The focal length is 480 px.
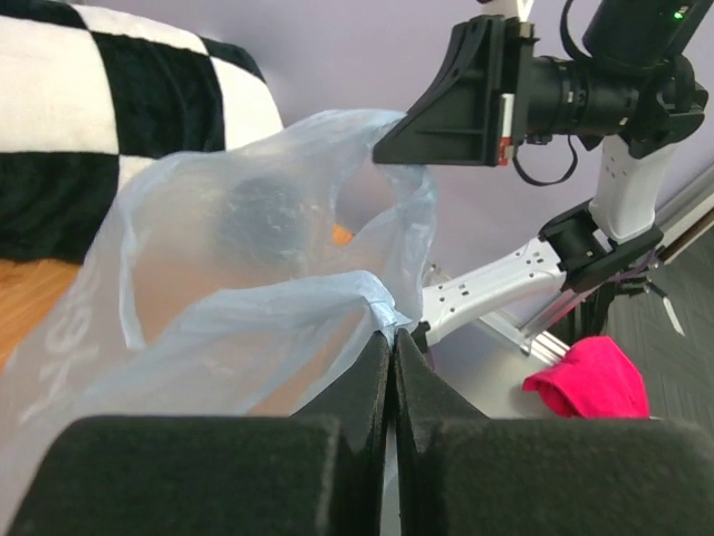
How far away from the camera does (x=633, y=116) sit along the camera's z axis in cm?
36.2

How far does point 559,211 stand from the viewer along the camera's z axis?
77.4 centimetres

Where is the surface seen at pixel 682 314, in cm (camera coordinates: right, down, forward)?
(221.2, 31.4, 308.7)

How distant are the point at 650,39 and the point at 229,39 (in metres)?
0.697

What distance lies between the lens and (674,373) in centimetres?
255.4

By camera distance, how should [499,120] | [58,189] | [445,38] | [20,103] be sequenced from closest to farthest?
[499,120], [20,103], [58,189], [445,38]

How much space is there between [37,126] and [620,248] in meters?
0.643

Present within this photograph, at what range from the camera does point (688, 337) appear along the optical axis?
9.542 feet

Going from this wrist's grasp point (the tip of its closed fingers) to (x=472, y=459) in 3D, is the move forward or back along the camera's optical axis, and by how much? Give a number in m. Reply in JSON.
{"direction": "back", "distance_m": 0.116}

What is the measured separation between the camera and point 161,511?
32 mm

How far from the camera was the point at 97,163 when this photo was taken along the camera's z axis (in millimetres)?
547

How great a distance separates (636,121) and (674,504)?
41.2 centimetres

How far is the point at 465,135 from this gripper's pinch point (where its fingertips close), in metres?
0.237

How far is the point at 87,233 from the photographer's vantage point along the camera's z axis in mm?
586

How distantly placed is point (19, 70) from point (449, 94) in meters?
0.441

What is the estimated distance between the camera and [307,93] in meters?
0.825

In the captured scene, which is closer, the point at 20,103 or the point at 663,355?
the point at 20,103

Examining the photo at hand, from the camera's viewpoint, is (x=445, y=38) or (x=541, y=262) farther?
(x=445, y=38)

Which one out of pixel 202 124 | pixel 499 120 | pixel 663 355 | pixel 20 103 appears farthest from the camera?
pixel 663 355

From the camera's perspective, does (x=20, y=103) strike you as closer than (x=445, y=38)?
Yes

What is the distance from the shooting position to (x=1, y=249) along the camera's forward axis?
55.4 cm

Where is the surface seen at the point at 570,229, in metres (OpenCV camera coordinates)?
(0.267, -0.048, 0.581)

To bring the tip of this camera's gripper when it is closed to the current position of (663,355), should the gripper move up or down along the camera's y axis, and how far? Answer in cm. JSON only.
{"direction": "down", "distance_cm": 48.5}

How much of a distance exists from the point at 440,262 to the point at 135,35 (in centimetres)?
60.0

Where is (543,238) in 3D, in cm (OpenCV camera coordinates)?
(23.8, -3.8, 59.6)

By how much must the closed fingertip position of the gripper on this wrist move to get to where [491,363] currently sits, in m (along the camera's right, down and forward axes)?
(0.222, 0.145, 0.667)

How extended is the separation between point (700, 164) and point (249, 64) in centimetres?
67.0
